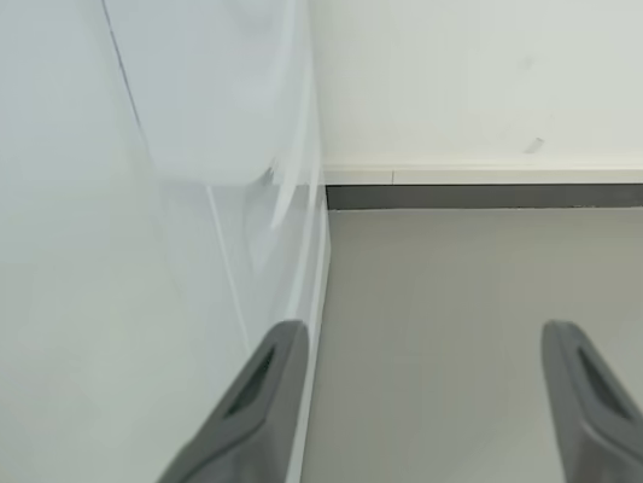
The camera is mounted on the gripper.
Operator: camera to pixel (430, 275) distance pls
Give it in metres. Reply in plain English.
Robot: The distance between the lens and pixel (430, 275) is 0.821 metres.
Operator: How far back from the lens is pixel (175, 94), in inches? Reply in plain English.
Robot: Pixel (175, 94) sits 10.8 inches from the camera.
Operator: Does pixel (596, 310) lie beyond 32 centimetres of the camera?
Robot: Yes.
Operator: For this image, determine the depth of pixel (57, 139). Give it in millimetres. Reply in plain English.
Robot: In this image, the depth of pixel (57, 139) is roughly 243 millimetres.
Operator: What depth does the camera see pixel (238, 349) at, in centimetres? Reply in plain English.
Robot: The z-distance from the camera to pixel (238, 349) is 36.2 centimetres.
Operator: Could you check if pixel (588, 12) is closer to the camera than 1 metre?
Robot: Yes.
